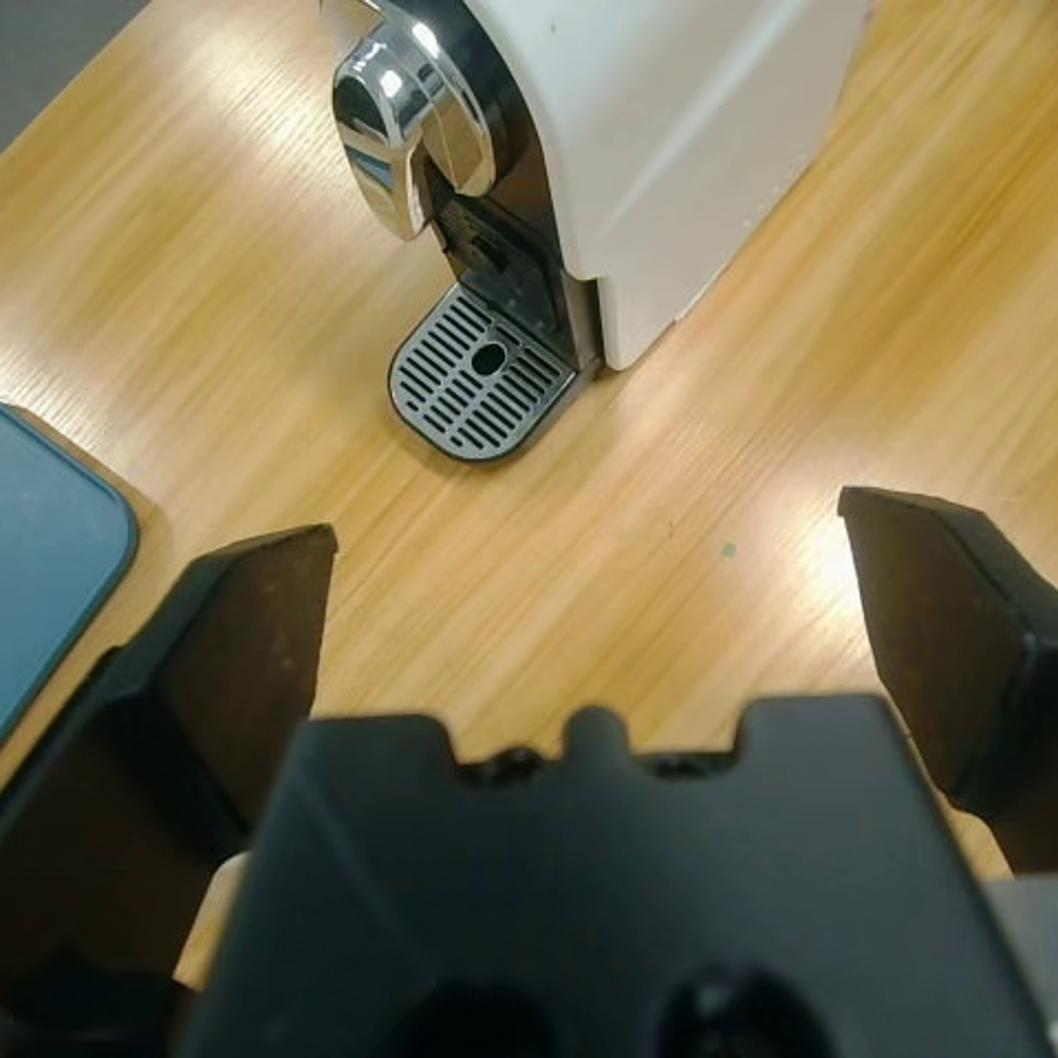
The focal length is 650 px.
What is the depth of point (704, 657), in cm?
33.3
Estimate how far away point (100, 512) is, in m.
0.364
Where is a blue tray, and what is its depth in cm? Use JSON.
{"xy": [1, 541], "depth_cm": 36.6}
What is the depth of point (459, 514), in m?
0.353
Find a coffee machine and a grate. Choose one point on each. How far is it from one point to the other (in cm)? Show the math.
Coffee machine: pixel (589, 153), depth ≈ 19.5 cm
Grate: pixel (477, 384), depth ≈ 33.6 cm
Gap across the image ≈ 6.5 cm
Depth gap = 33.6 - 19.5 = 14.1 cm
Total distance = sqrt(gap across the image^2 + depth gap^2) = sqrt(6.5^2 + 14.1^2) = 15.5 cm
